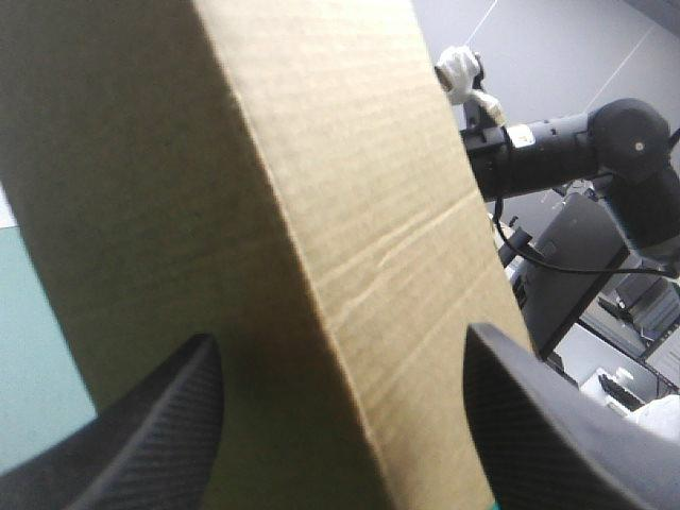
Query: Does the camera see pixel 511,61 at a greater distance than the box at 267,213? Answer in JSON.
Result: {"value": true}
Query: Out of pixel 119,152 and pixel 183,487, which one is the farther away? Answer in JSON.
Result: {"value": "pixel 119,152"}
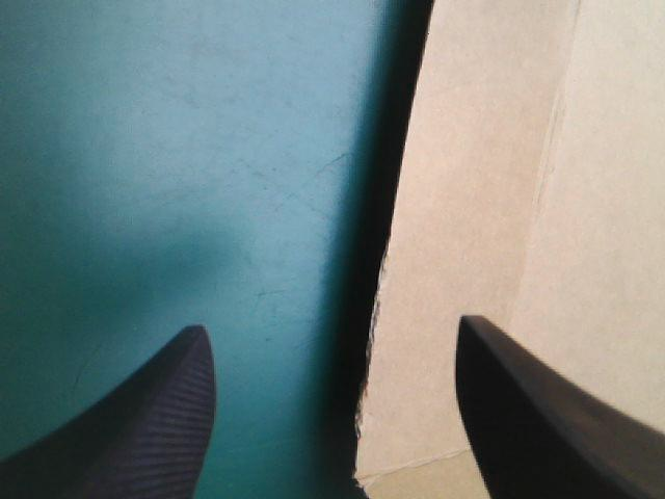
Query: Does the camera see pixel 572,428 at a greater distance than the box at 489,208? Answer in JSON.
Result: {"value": false}
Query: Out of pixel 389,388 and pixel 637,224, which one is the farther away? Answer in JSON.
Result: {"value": "pixel 637,224"}
